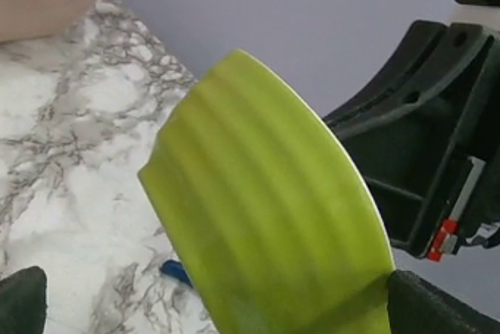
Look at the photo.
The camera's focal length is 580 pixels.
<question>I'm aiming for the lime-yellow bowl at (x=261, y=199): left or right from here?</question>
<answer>right</answer>
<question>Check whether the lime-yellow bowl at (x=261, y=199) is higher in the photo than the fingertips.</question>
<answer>yes</answer>
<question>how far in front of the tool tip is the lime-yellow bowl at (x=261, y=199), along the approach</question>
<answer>19 mm</answer>
